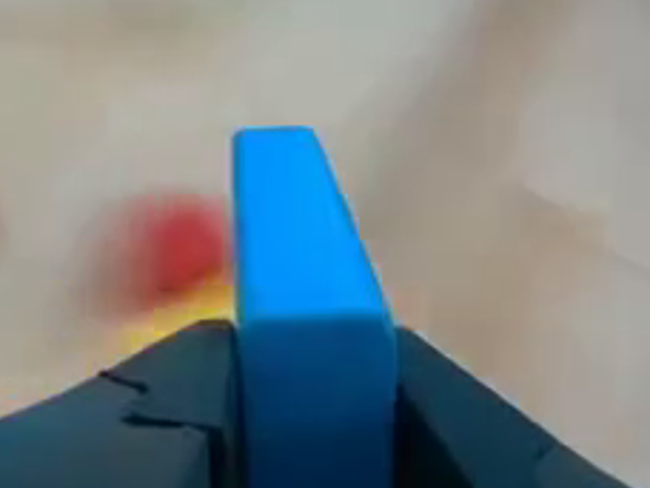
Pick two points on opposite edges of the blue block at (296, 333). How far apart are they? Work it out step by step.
True size ≈ 1.4 cm
Endpoints: (240, 336), (391, 330)
Size in the image = sqrt((391 - 240)^2 + (336 - 330)^2) = 151 px
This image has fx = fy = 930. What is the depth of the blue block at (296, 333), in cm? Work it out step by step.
Distance = focal length * true size / size in the image = 930 * 1.4 / 151 = 8.6 cm
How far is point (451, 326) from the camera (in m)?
0.301
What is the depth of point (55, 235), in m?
0.302
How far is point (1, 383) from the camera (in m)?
0.260
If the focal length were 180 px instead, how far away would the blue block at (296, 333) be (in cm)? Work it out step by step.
Distance = focal length * true size / size in the image = 180 * 1.4 / 151 = 1.7 cm
